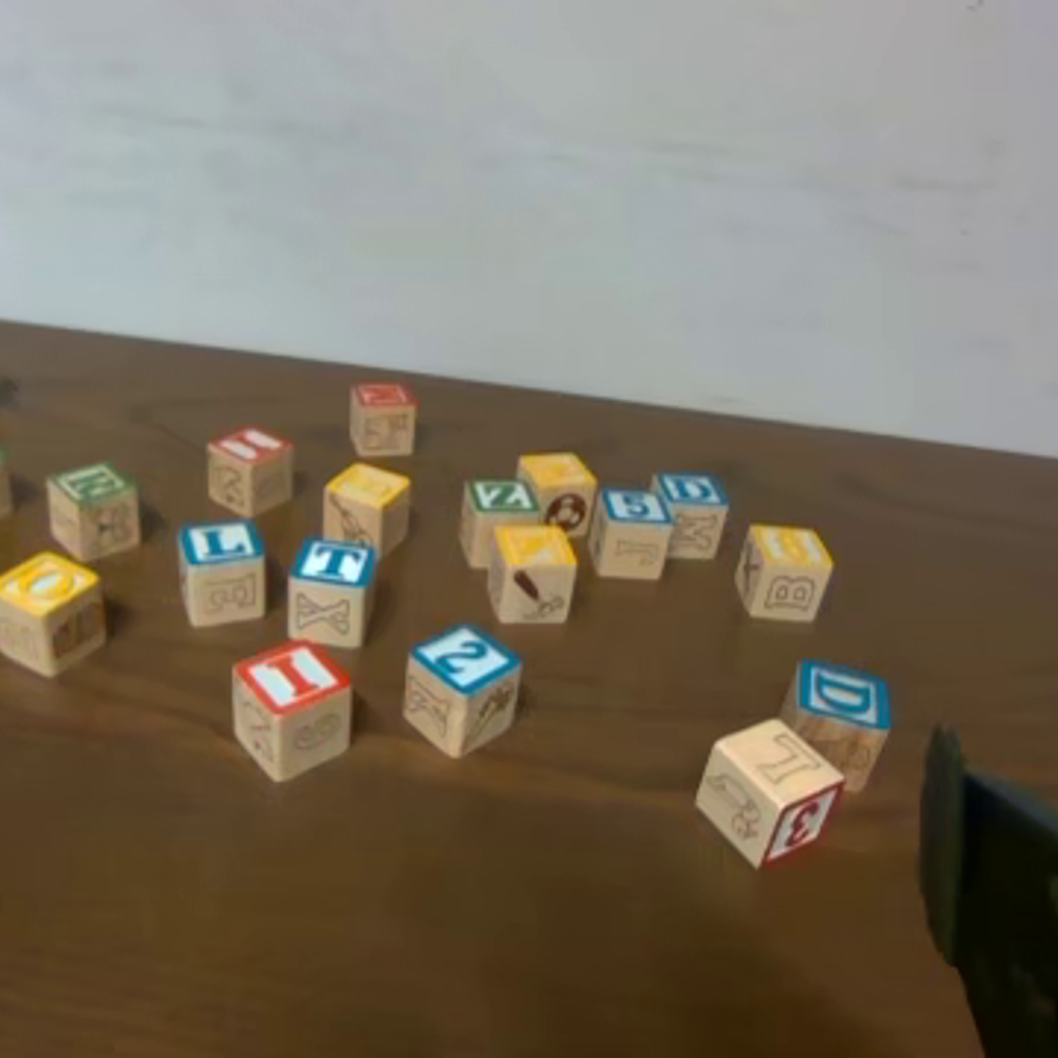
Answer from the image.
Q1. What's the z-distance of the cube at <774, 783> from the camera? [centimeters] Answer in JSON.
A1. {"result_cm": 29.7}

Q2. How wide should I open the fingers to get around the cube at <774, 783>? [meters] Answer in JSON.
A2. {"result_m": 0.044}

